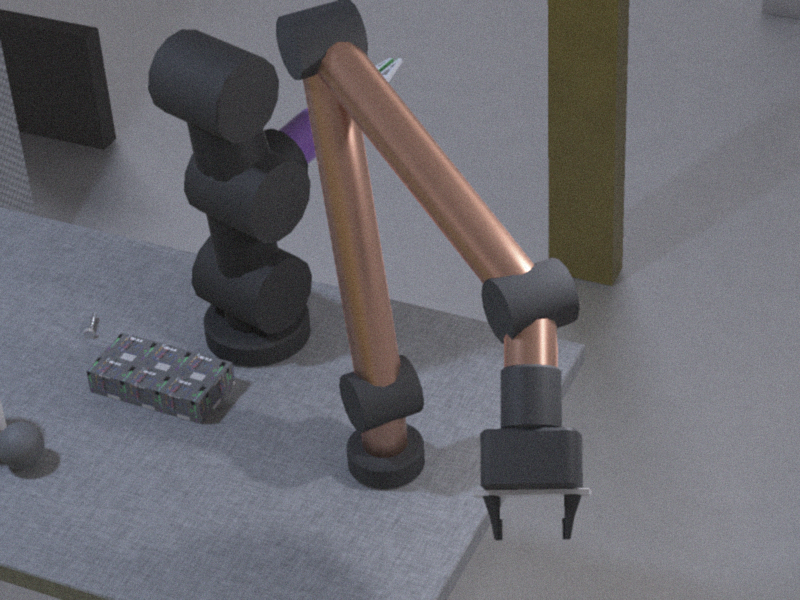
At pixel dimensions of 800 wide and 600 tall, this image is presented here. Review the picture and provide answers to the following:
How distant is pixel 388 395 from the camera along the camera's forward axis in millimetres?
2184

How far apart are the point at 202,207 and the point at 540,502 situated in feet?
3.908

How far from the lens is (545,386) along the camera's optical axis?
6.263ft

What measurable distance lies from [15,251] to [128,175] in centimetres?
153.3

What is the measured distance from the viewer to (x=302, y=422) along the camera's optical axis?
235.5 centimetres

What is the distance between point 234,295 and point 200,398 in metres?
0.141

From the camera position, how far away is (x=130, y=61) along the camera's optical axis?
15.065 feet

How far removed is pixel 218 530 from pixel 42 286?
563 millimetres

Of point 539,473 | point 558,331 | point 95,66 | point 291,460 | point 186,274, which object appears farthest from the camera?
point 95,66

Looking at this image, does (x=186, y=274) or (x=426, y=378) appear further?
(x=186, y=274)

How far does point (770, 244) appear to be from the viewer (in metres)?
3.872

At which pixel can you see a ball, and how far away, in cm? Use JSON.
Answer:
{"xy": [21, 445], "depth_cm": 227.6}

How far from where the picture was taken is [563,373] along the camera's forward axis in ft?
7.889

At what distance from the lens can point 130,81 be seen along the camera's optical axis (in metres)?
4.517

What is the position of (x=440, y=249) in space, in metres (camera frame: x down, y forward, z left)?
(-0.104, 3.915, -0.083)

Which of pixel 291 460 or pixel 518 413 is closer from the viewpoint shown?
pixel 518 413

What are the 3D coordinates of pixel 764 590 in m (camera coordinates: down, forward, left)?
(0.475, 3.116, -0.596)

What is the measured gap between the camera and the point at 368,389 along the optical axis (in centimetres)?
217.9
